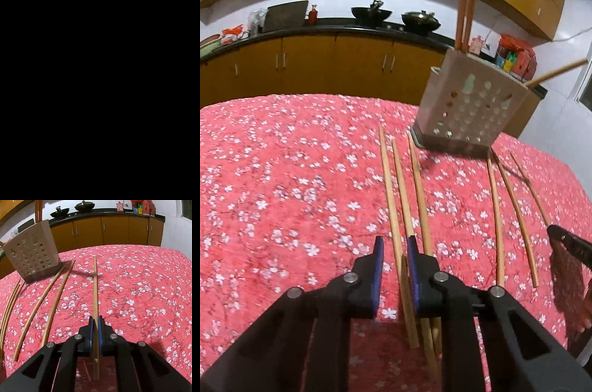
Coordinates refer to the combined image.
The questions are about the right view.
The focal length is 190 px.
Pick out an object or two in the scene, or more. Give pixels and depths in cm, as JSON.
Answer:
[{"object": "perforated grey utensil holder", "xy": [468, 111], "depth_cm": 20.5}, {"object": "red floral tablecloth", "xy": [275, 187], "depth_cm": 15.6}]

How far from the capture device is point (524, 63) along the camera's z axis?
1111mm

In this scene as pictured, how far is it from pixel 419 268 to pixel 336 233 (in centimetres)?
8.4

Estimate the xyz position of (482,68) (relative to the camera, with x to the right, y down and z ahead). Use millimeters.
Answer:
(95, -141, 152)

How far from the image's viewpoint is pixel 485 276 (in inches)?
5.86

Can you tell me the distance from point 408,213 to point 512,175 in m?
0.224

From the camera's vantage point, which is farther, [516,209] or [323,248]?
[516,209]

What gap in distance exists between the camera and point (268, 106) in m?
0.243

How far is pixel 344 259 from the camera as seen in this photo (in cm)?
13.3

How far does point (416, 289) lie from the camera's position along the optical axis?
7.3cm

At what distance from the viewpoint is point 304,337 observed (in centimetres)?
4.8

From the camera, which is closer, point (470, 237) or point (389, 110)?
point (470, 237)

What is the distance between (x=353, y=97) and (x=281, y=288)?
32.3 cm

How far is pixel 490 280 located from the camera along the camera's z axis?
14.7cm

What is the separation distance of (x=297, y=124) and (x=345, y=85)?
1126 mm

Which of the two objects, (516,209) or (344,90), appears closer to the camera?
(516,209)

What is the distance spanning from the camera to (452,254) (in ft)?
0.516

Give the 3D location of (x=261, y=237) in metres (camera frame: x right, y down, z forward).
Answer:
(-0.112, 0.034, 0.123)
